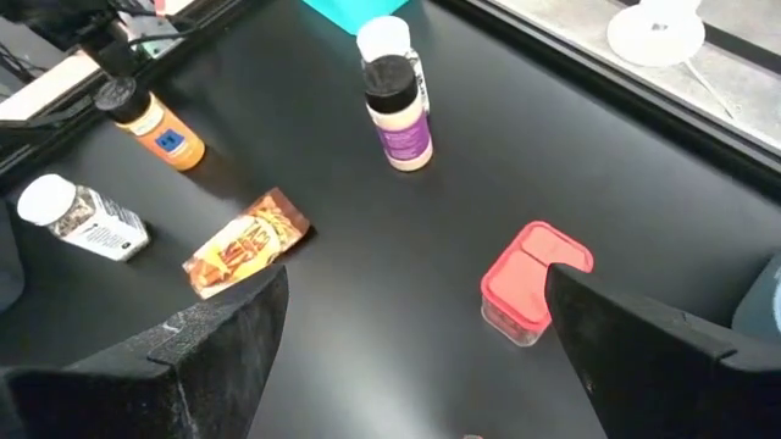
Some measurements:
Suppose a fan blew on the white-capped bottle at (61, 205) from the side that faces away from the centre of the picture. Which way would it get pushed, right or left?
right

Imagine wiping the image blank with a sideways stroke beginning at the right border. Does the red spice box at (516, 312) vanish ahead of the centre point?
yes

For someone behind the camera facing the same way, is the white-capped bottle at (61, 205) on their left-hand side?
yes

